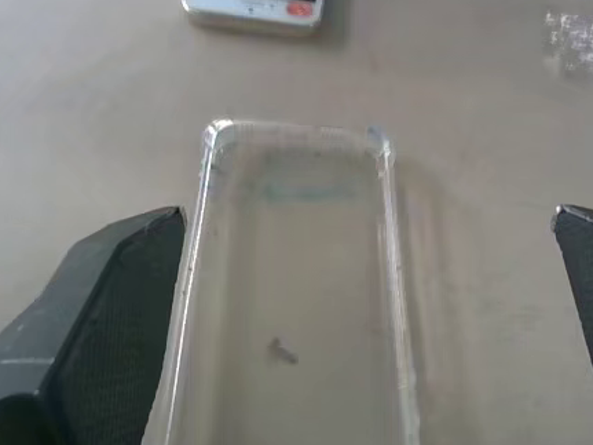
Say which is more distant from the camera: the point at x=394, y=405 or the point at x=223, y=95.
the point at x=223, y=95

Where along the depth axis is the point at x=293, y=251, counting from the camera? Use meters.
0.156 meters

how much further back is the point at x=262, y=331 compared to the point at x=108, y=429
Use meters.
0.074 meters

In the actual world, the point at x=223, y=95 is how far from the point at x=108, y=429? Use meters.
0.140 meters

Guess how far the point at x=489, y=375 is from the lens. Use meters.
0.139 meters

More than 0.3 meters between the camera and the point at x=212, y=91?
nope

